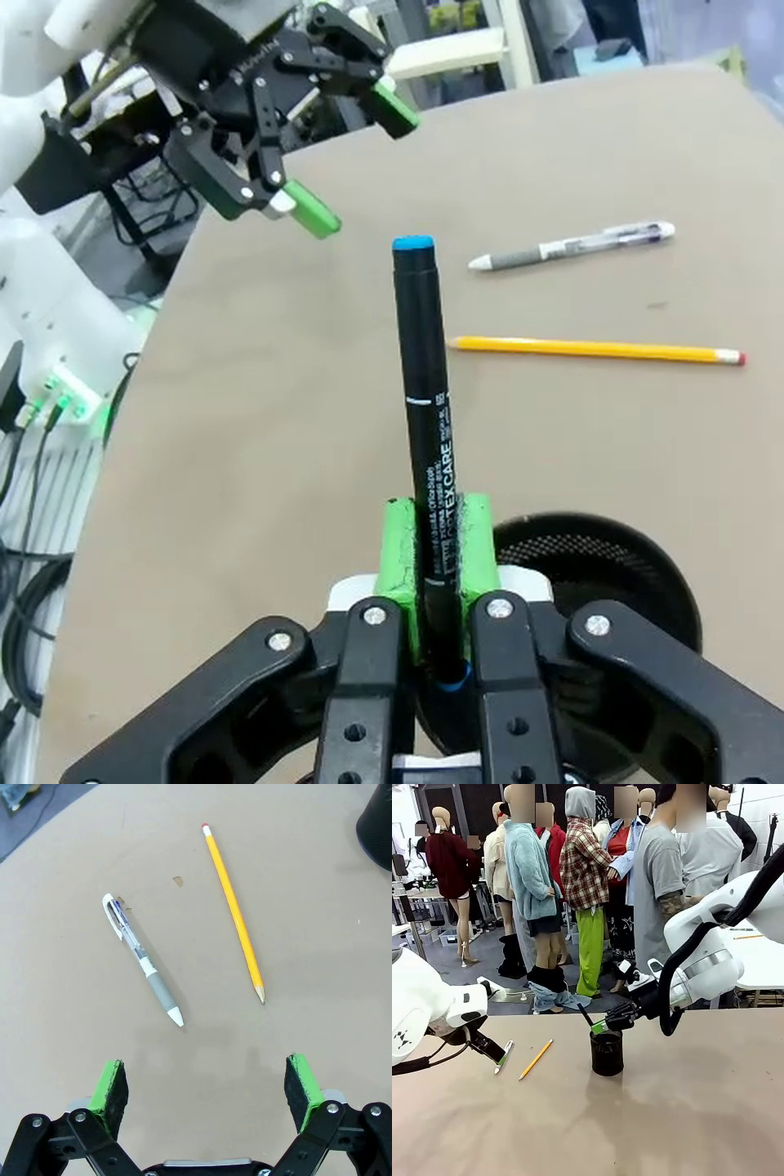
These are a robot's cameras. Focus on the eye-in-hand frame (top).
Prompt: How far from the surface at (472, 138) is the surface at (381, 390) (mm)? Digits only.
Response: 311

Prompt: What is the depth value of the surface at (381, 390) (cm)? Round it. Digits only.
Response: 36

